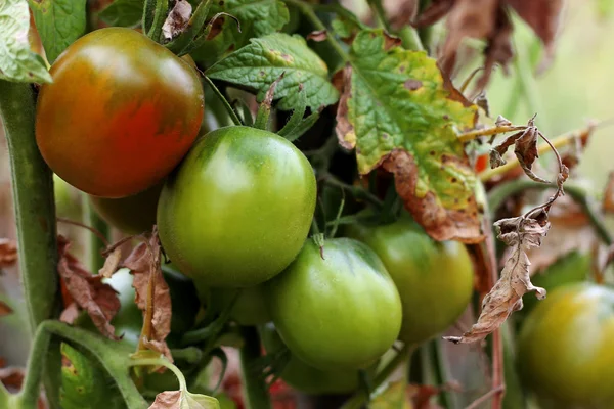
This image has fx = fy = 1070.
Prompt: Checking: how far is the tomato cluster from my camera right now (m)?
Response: 0.421

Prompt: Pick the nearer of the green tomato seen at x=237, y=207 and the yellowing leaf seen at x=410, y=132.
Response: green tomato

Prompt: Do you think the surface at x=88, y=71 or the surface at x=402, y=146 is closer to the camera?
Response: surface at x=88, y=71

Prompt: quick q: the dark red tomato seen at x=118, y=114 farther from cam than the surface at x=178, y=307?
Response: no

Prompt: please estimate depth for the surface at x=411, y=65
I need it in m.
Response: 0.489

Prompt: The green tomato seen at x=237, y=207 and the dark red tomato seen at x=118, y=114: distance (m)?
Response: 0.059

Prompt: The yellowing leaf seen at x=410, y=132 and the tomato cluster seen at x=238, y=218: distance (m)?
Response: 0.106

